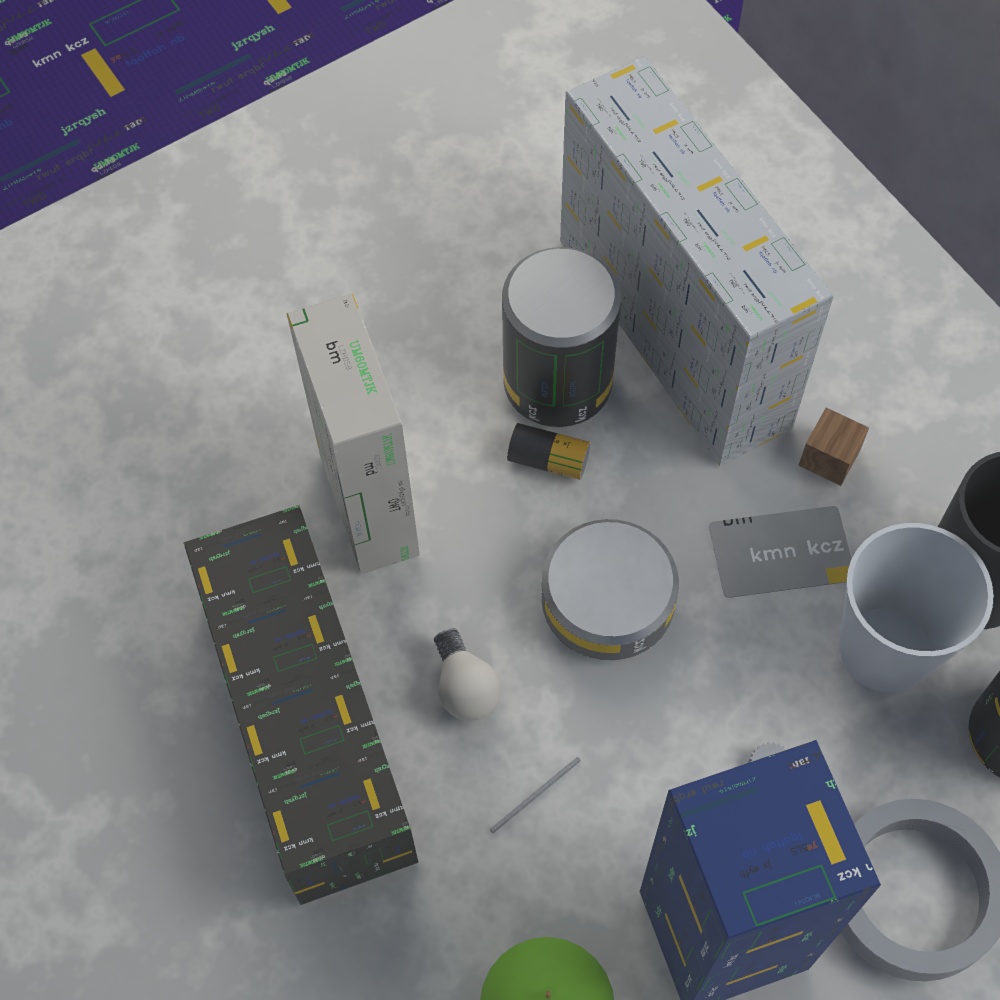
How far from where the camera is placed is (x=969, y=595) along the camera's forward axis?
3.130 feet

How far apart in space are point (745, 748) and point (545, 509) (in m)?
0.202

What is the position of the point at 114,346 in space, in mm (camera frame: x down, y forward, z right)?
(-106, 1123, -267)

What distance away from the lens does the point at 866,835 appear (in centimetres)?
94.0

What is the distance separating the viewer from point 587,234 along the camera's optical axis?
109.9 centimetres

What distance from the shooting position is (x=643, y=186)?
0.980 metres

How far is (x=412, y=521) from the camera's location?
1.002m

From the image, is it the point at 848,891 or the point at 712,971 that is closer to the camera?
the point at 848,891

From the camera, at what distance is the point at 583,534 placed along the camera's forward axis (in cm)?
101.6

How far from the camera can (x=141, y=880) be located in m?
0.958

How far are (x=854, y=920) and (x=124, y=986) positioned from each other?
1.372ft

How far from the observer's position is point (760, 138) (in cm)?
119.6

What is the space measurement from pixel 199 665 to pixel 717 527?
0.343 metres

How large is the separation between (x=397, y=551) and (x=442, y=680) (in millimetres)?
97

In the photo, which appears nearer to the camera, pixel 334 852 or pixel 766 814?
pixel 766 814

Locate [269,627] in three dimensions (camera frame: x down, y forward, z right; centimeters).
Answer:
(7.5, 94.9, -13.5)

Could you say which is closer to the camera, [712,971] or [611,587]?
[712,971]
